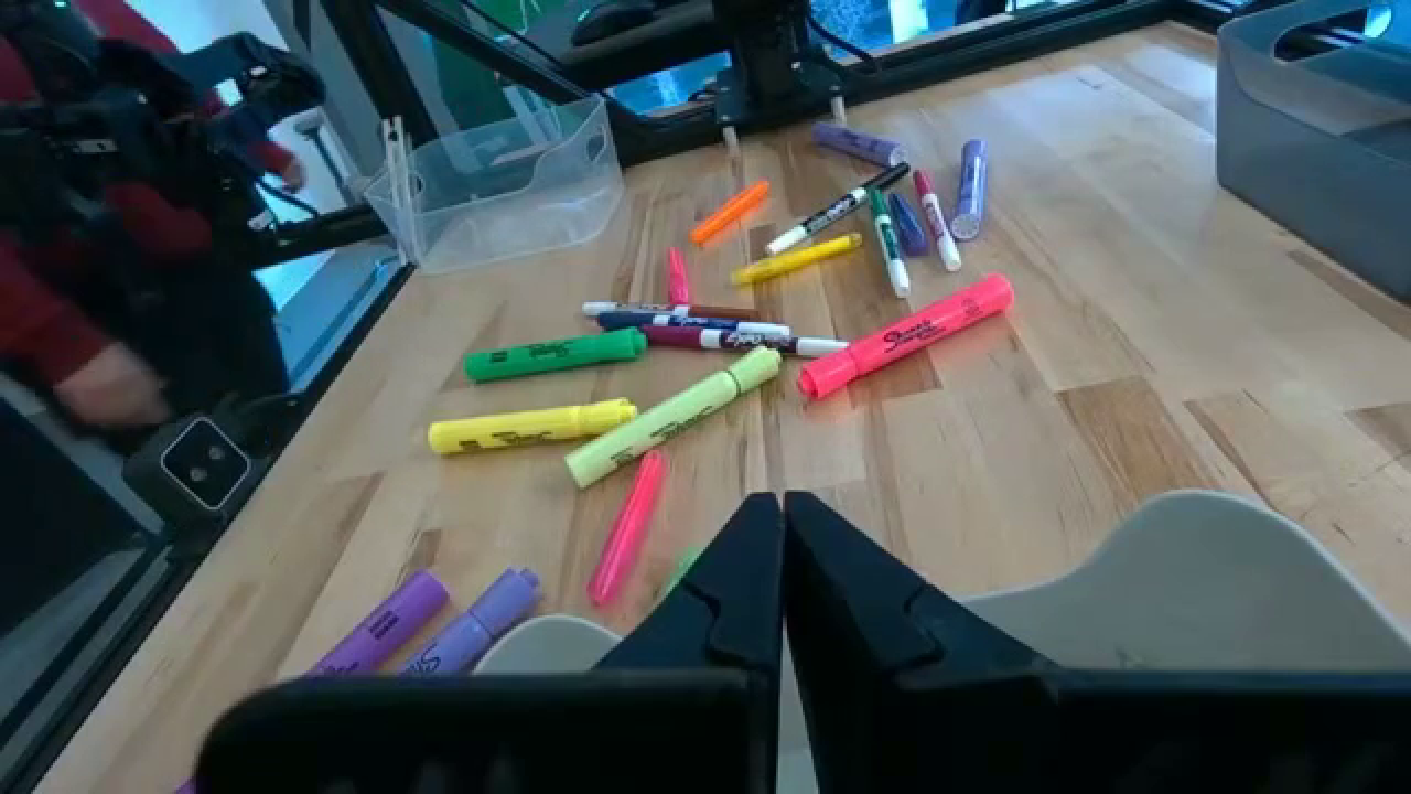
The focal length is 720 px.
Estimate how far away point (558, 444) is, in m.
0.384
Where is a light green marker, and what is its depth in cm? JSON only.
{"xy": [673, 417], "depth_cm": 36.0}
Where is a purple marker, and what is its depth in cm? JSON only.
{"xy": [508, 603], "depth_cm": 28.7}
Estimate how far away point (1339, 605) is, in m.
0.139
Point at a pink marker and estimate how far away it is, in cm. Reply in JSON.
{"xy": [629, 528], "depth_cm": 31.0}
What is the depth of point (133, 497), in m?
0.431
